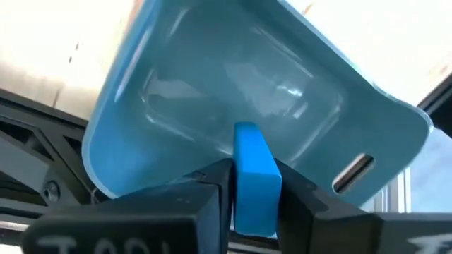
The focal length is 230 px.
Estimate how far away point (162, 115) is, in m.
0.138
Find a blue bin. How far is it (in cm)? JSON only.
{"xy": [224, 63], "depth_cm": 13.4}
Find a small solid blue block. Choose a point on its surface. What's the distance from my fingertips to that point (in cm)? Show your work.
Where the fingertips would meet: at (249, 169), depth ≈ 11.0 cm
Small solid blue block: at (259, 180), depth ≈ 7.5 cm
Ahead = object depth - fingertip depth = 7.5 - 11.0 = -3.5 cm
Right of the fingertips ≈ 0.0 cm
Down from the fingertips ≈ -0.2 cm
Straight-line distance = √(ahead² + right² + down²) = √((-3.5)² + 0.0² + (-0.2)²) = 3.5 cm
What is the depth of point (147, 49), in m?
0.118
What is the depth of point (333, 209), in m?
0.060
